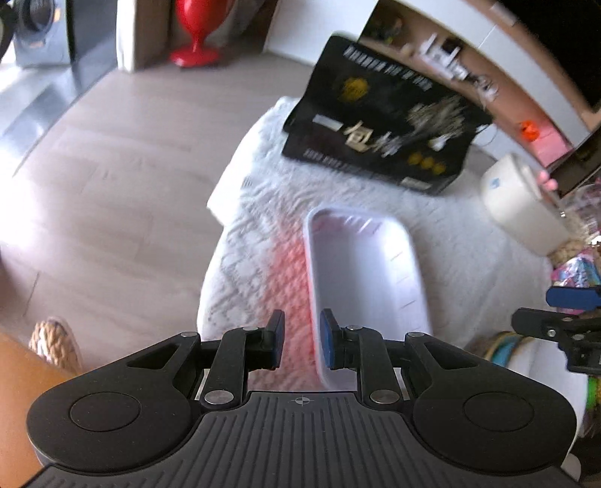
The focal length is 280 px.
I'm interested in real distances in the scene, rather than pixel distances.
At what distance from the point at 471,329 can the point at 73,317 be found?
77.2 centimetres

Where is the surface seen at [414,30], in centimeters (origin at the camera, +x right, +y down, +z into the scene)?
(67.1, -129.7, 119.4)

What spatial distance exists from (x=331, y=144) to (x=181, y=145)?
0.671 m

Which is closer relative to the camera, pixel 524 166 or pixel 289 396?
pixel 289 396

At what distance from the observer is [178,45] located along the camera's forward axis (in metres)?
1.007

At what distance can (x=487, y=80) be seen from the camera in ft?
4.403

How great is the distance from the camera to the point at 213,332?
0.213 m

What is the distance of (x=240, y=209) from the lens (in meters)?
0.275

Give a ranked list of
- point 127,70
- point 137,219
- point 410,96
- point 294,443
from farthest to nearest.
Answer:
point 127,70 > point 137,219 > point 410,96 > point 294,443

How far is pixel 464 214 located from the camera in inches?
15.77

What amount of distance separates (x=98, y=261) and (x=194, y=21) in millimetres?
976

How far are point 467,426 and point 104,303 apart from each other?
691 millimetres

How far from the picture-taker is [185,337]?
89 millimetres

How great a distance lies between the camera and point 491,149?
4.833 ft

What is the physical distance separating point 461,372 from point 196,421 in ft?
0.226

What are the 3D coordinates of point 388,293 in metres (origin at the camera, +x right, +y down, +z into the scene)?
(0.092, 0.048, 0.284)

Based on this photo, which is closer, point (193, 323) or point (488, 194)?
point (488, 194)

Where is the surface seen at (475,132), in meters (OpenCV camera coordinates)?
(0.228, -0.153, 0.295)

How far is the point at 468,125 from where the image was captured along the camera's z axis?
285mm

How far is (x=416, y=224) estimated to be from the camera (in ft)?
1.141

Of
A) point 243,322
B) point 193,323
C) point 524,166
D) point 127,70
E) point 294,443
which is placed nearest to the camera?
point 294,443

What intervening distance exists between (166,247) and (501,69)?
2.136 metres
